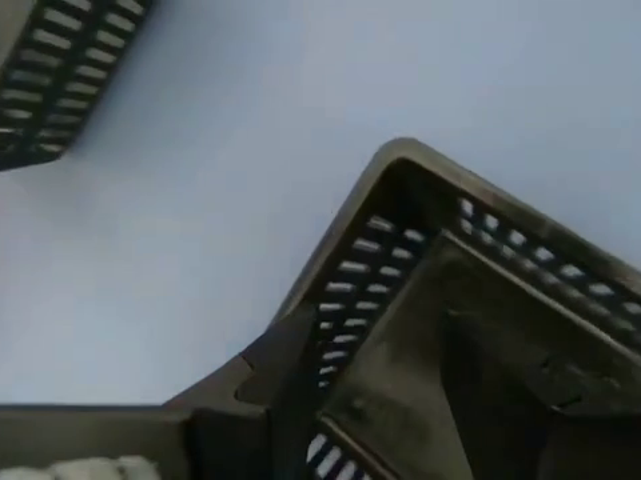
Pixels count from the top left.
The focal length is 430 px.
Of pixel x=218, y=244 and pixel x=12, y=210, which has the smaller depth? Answer in a sentence. Of pixel x=218, y=244 and pixel x=12, y=210, the shallower in depth is pixel x=218, y=244.
Report the depth value at pixel x=366, y=332. Round it. Answer in a sentence. The scene depth at pixel x=366, y=332 is 6 inches.
Distance of pixel x=247, y=435 relative to pixel x=218, y=244? Round it. Answer in a sentence. The direct distance between pixel x=218, y=244 and pixel x=247, y=435 works out to 6 inches.
Estimate the real-world distance between pixel x=366, y=332 and pixel x=249, y=274. Round it. Answer in a sentence. Going straight from pixel x=366, y=332 to pixel x=249, y=274 covers 2 inches.
